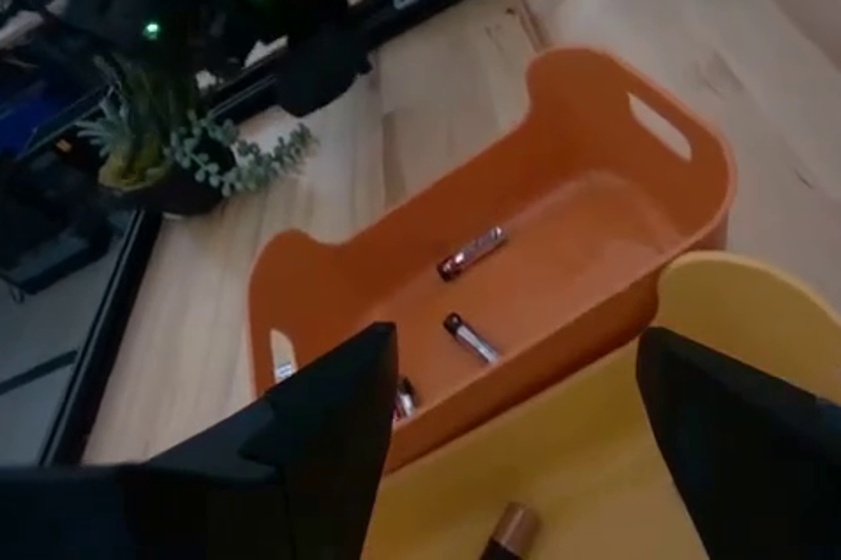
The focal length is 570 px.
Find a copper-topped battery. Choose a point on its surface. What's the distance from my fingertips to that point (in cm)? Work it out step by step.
Where the fingertips would meet: pixel (516, 347), depth ≈ 11.0 cm
Copper-topped battery: pixel (450, 268), depth ≈ 31.9 cm
Forward = object depth − fingertip depth = 31.9 − 11.0 = 20.9 cm
Right of the fingertips ≈ -1.8 cm
Down from the fingertips ≈ -0.8 cm
Distance = √(forward² + right² + down²) = √(20.9² + (-1.8)² + (-0.8)²) = 21.0 cm
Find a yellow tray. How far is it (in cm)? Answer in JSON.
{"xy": [563, 456], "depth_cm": 23.0}
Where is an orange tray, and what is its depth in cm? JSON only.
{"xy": [603, 205], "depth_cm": 30.6}
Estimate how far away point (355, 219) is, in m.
0.405
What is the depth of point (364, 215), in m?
0.402
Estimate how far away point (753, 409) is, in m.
0.071
